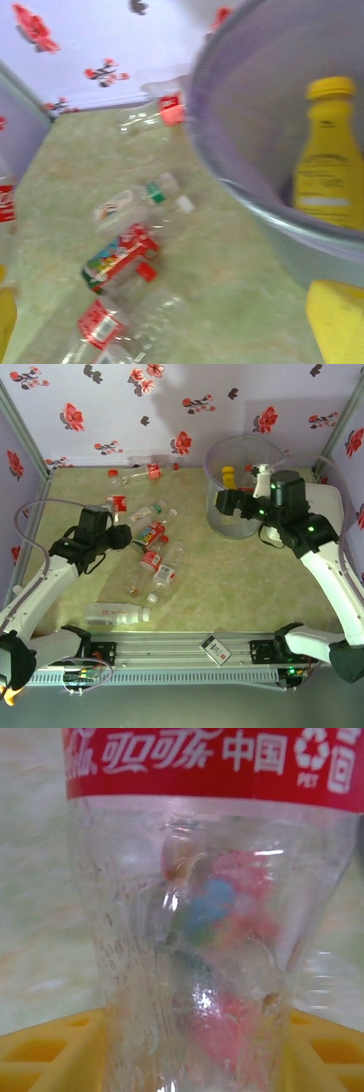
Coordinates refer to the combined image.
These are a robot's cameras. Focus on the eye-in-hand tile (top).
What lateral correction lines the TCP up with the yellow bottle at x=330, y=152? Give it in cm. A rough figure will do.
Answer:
right: 17
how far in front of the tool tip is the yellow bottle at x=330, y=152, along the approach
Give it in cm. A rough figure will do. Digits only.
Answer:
21
